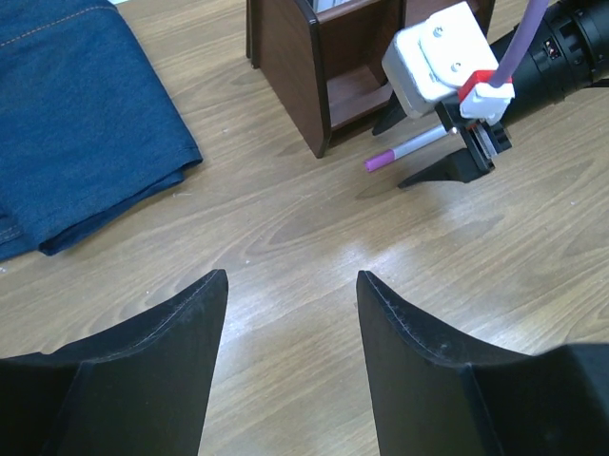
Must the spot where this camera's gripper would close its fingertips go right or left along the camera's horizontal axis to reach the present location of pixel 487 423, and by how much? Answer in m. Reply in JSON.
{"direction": "right", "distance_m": 0.031}

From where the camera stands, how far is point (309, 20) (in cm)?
25.3

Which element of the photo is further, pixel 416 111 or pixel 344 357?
pixel 344 357

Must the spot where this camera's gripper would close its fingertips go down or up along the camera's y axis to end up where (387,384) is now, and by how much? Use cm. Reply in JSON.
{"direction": "down", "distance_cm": 2.0}

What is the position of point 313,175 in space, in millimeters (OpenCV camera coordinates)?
(6, -57, 369)

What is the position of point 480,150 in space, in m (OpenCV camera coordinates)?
(0.111, -0.053, 0.238)

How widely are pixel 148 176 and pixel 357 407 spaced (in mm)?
265

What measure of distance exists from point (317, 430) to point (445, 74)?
282 millimetres

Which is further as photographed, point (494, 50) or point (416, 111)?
point (494, 50)

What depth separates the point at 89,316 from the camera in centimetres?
31.5

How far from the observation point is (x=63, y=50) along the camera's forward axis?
1.077 ft

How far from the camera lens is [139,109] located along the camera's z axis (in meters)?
0.328

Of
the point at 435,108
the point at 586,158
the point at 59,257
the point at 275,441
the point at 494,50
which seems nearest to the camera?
the point at 435,108

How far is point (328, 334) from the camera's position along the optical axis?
13.02 inches

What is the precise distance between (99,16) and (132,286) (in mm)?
247

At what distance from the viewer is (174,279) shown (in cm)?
33.0

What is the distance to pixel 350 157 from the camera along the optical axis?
37.8 cm

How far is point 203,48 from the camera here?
0.394m

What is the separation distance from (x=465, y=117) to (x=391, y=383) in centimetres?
15.7

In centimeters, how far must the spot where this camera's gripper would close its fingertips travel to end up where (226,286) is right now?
2.6

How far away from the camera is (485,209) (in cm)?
37.8

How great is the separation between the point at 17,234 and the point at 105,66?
16.6cm

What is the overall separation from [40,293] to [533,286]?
45.2 centimetres

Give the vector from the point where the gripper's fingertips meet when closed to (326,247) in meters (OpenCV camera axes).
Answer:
(0.025, -0.005, 0.202)

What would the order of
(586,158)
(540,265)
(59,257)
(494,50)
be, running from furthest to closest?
(586,158) > (540,265) > (59,257) > (494,50)

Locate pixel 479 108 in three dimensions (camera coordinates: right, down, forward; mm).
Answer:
(89, -64, 190)

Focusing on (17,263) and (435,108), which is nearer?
(435,108)
